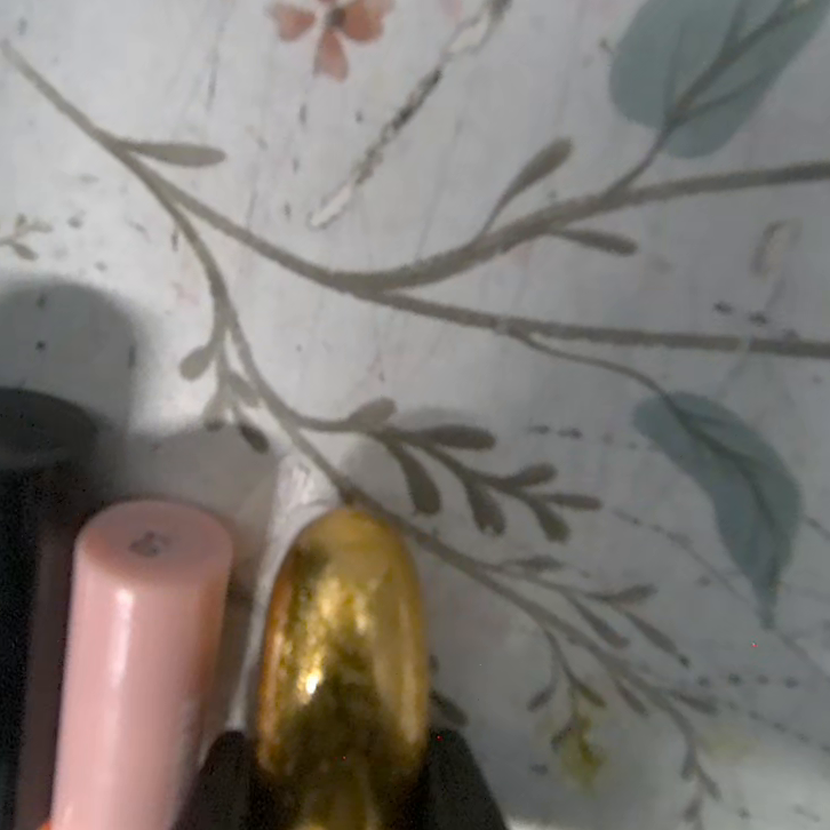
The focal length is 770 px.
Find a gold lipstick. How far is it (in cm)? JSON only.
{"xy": [341, 700], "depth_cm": 7.5}
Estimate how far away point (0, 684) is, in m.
0.08
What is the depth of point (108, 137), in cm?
8.4
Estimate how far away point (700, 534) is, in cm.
8.4
